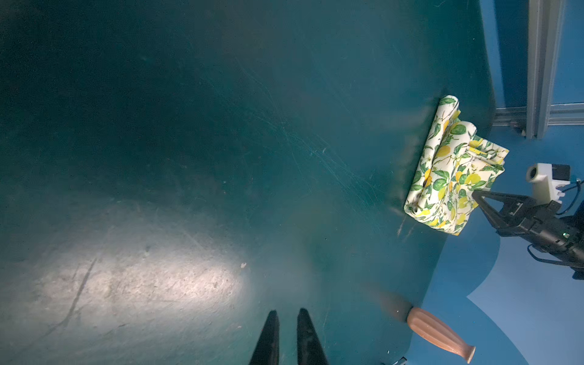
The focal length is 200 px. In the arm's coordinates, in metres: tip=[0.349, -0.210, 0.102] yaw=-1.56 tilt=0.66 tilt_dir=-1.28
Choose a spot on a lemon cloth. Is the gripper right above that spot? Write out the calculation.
Lemon cloth: pixel (441, 207)
Where the gripper would land: (218, 238)
Error right in the picture ≈ 0.391 m
Error up in the picture ≈ -0.048 m, ignoring height (the point only appears above the landing spot because of the viewpoint)
Picture right, in the arm's axes = (cos(yaw), sin(yaw)) = (cos(-1.56), sin(-1.56)) = (0.011, -1.000)
Picture up, in the arm's axes = (-sin(yaw), cos(yaw)) = (1.000, 0.011)
Move = error right * picture right + error up * picture up = 0.391 * (0.011, -1.000) + (-0.048) * (1.000, 0.011) = (-0.044, -0.392) m
Goal = tip + move = (0.349, -0.210) + (-0.044, -0.392) = (0.305, -0.602) m
Distance to move = sqrt((-0.044)^2 + (-0.392)^2) = 0.394 m
Lined up (within 0.02 m)? 0.394 >= 0.02, so no
